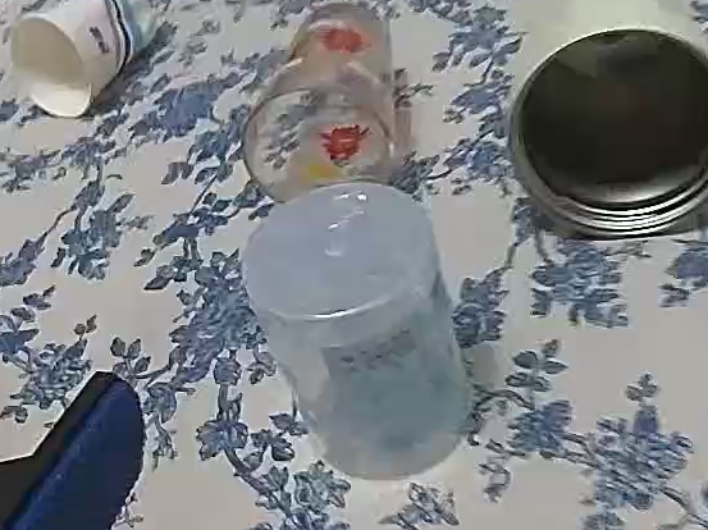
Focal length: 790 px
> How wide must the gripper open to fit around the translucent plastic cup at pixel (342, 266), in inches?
I'd say 2.0 inches.
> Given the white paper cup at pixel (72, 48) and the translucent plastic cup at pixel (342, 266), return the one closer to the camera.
It's the translucent plastic cup.
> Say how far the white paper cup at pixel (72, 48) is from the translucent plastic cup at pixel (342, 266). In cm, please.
They're about 30.8 centimetres apart.
